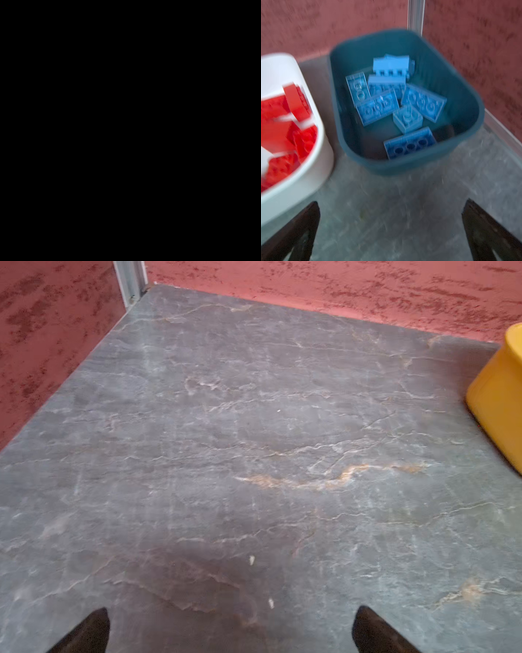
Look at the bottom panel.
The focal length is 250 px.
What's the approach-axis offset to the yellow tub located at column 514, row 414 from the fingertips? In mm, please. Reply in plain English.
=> 158mm from the fingertips.
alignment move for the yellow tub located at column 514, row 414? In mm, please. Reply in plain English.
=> Move 257mm to the right and 38mm up.
